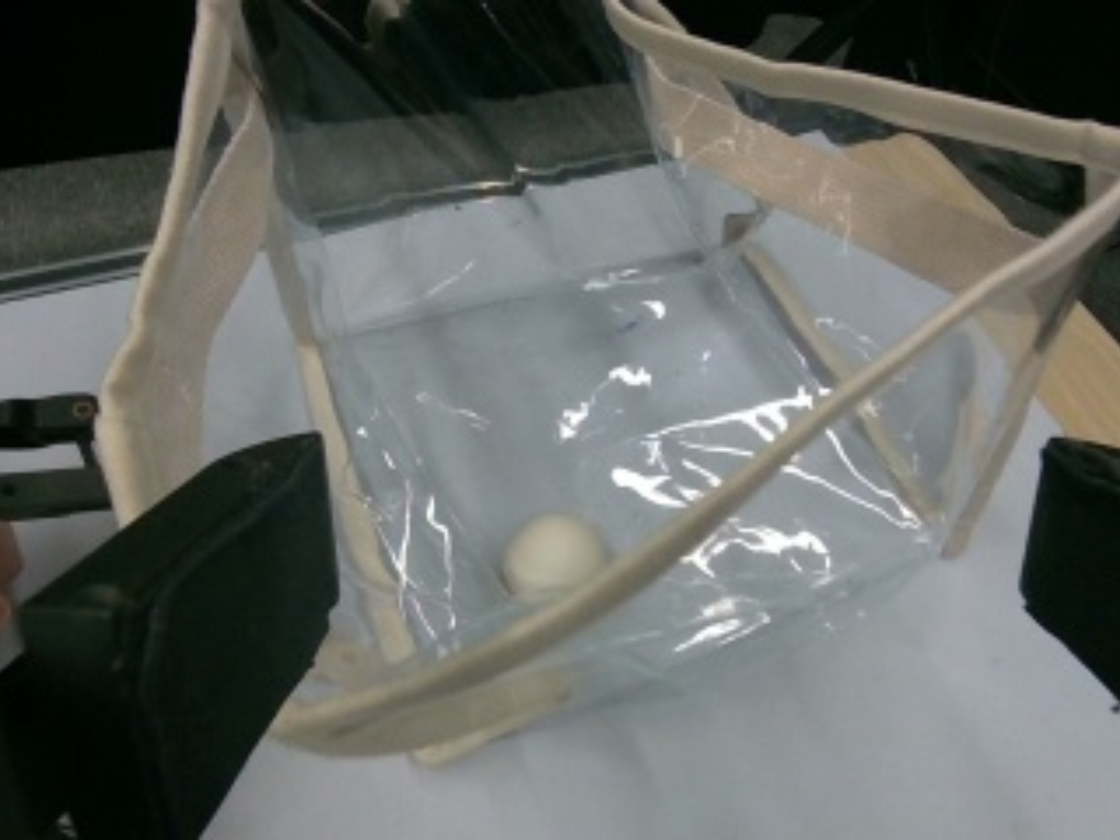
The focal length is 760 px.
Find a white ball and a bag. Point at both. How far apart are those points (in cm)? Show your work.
White ball: at (558, 551), depth: about 31.2 cm
Bag: at (670, 271), depth: about 41.6 cm
Difference across the image: about 14.5 cm
Depth difference = 41.6 - 31.2 = 10.4 cm
Straight-line distance = sqrt(difference across the image^2 + depth difference^2) = sqrt(14.5^2 + 10.4^2) = 17.8 cm
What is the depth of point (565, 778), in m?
0.28
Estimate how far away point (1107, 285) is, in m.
1.36
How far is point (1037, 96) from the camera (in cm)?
137.6
